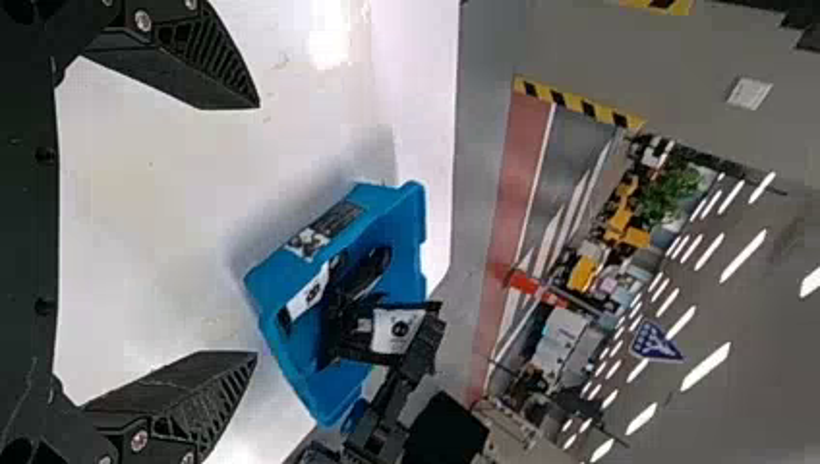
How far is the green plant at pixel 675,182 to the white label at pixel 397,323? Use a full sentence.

Measured in 3D, the distance from the green plant at pixel 675,182 to the white label at pixel 397,323 is 10.45 m.

